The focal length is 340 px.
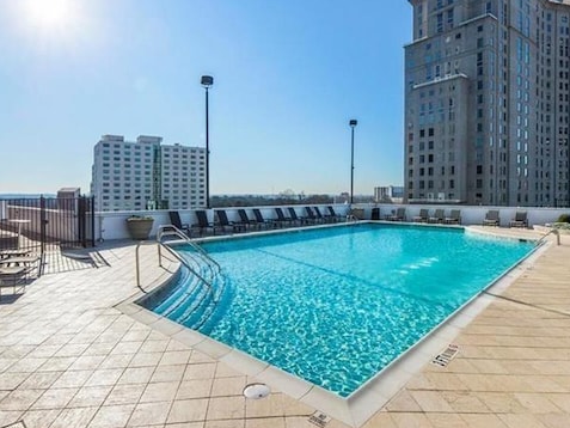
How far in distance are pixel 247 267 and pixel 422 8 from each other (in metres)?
48.6

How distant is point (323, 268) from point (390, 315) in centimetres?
317

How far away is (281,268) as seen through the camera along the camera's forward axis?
8807mm

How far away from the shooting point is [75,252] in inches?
341

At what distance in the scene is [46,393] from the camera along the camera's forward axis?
2.75 metres

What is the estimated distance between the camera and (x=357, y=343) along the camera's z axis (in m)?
4.88

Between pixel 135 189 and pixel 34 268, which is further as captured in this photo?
pixel 135 189

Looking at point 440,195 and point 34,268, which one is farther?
point 440,195

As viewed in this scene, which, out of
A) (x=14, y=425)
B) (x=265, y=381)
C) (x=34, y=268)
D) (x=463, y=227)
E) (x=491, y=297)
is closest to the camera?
(x=14, y=425)

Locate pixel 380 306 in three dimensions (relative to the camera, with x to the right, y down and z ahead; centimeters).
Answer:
(167, 162, 632)

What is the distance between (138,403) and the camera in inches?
105

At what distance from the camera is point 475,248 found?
472 inches

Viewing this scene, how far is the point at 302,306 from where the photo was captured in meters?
6.24

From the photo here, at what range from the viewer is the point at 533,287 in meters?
6.17

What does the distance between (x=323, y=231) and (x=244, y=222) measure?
363 cm

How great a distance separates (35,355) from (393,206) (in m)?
18.6

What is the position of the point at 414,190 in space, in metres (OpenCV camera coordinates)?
(17.03, -3.26, 46.61)

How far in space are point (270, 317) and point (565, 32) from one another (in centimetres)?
6687

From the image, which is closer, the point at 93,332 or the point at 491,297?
the point at 93,332

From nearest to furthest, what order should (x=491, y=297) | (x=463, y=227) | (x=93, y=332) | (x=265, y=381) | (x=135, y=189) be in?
(x=265, y=381), (x=93, y=332), (x=491, y=297), (x=463, y=227), (x=135, y=189)

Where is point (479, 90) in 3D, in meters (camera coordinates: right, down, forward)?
(22.31, -14.36, 39.92)

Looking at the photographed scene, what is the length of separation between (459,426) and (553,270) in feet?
21.3

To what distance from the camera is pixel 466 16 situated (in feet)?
129
